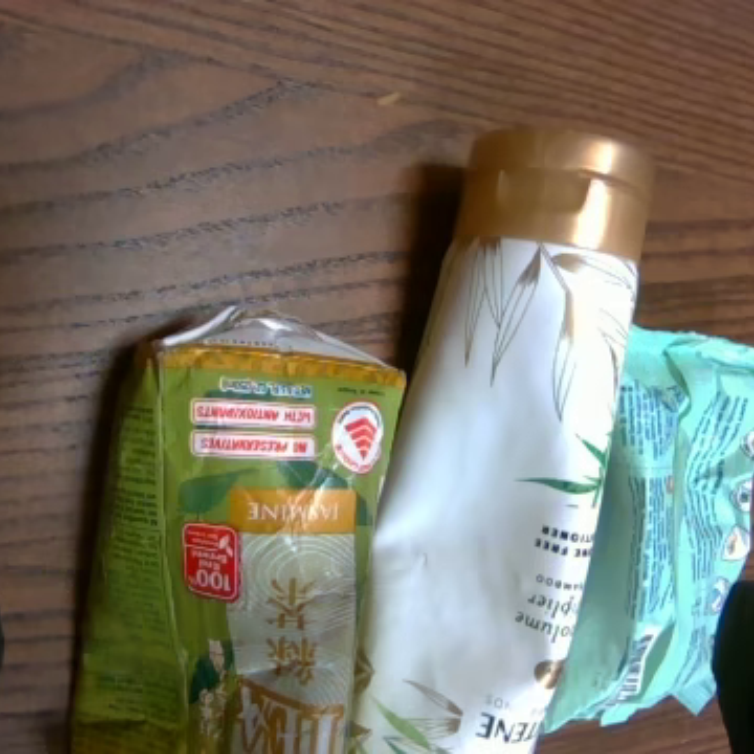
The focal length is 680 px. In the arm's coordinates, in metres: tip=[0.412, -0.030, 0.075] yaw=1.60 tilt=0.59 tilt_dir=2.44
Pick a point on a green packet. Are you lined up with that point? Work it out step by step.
Green packet: pixel (262, 407)
Going straight down, the gripper lands at: (257, 547)
Gap right in the image ≈ 0.002 m
Gap up in the image ≈ 0.027 m
Image right, in the arm's axes = (cos(yaw), sin(yaw)) = (cos(1.60), sin(1.60)) = (-0.029, 1.000)
Image up, in the arm's axes = (-sin(yaw), cos(yaw)) = (-1.000, -0.029)
Move = gap right × image right + gap up × image up = 0.002 × (-0.029, 1.000) + 0.027 × (-1.000, -0.029) = (-0.027, 0.001) m
New position = tip + move = (0.412, -0.030) + (-0.027, 0.001) = (0.385, -0.029) m
Length of the move = √((-0.027)² + 0.001²) = 0.027 m
Lined up (within 0.02 m)? 0.027 ≥ 0.02, so no
